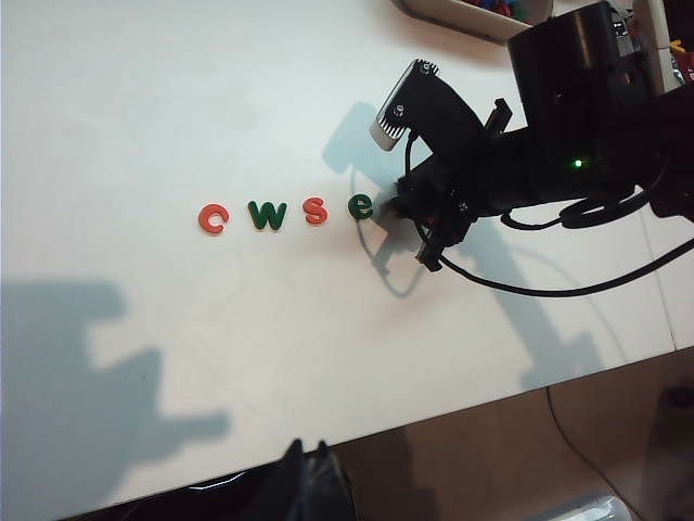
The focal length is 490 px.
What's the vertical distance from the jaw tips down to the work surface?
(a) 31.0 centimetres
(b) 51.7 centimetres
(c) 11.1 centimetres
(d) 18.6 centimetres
(a)
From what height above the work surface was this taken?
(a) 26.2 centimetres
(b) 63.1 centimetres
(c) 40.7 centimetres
(c)
